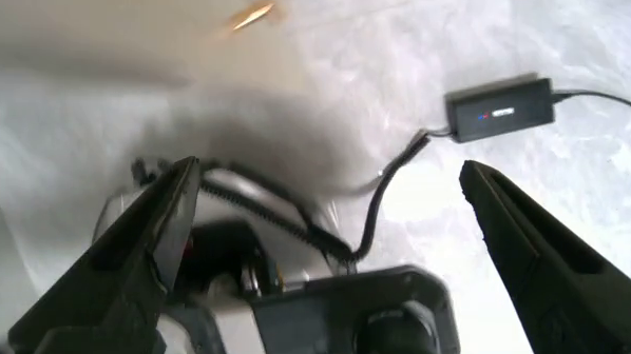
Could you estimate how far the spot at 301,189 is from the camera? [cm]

88.7 centimetres

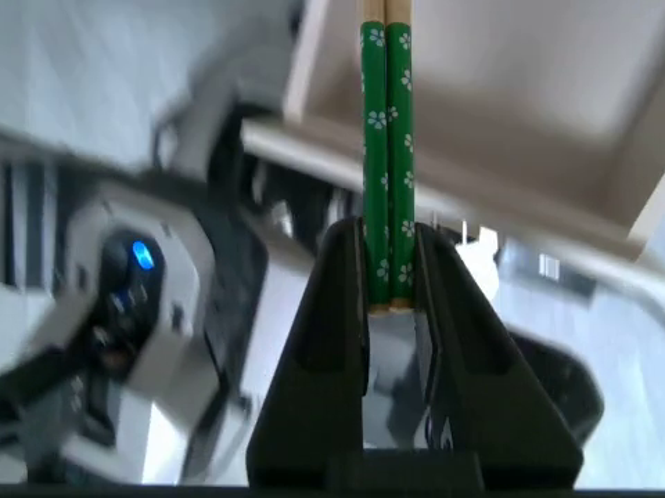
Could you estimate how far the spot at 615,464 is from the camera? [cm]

102.5 centimetres

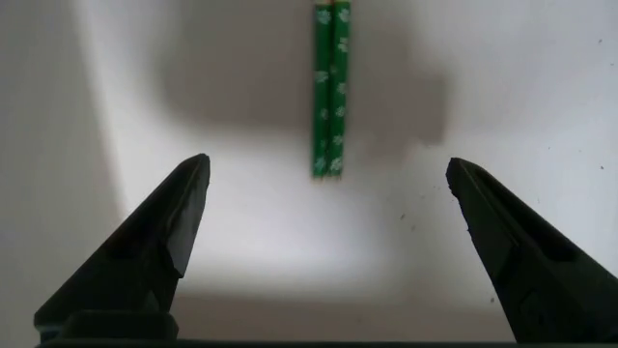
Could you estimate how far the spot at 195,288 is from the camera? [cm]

18.2 centimetres

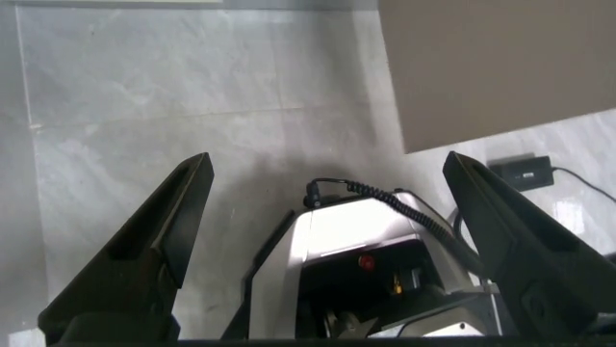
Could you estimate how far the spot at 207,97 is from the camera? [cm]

75.4 centimetres

